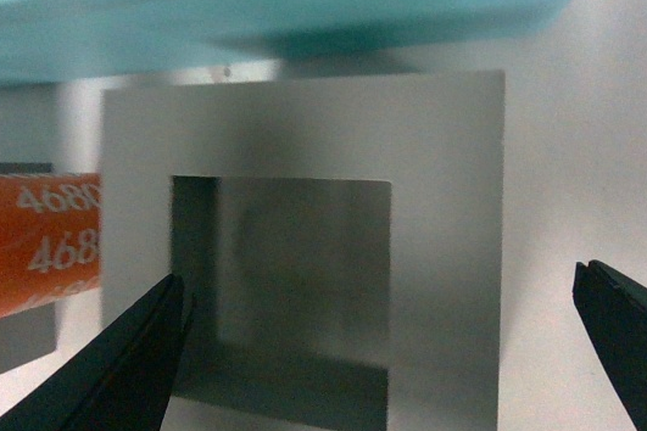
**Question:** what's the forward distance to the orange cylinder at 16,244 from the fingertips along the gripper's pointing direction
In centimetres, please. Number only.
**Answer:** 3.5

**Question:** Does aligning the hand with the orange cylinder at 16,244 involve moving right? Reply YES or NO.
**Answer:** NO

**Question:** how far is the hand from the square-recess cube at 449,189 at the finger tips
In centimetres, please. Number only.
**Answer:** 2.6

